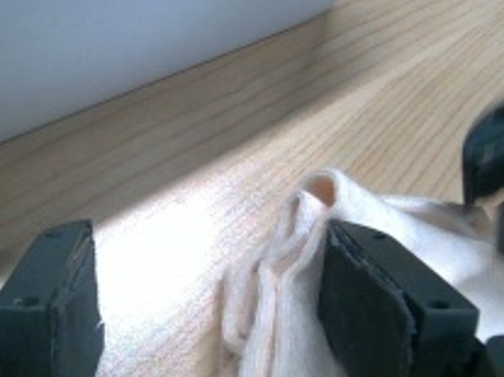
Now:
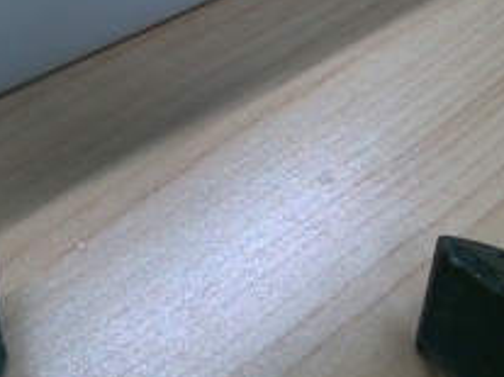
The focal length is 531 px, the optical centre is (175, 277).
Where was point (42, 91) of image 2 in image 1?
out of view
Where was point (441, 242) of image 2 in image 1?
on the gripper
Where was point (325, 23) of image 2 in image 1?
[37, 218]
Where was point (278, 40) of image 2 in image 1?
out of view
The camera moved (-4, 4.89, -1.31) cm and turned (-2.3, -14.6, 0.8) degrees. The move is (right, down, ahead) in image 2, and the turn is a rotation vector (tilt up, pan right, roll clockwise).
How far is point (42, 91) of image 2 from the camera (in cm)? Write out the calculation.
Match in image 1: out of view, so can't triangulate
Depth by eye: about 12.7 cm
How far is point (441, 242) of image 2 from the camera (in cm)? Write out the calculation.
Match in image 1: it moves with the camera, so can't triangulate
Depth by eye: about 8.1 cm
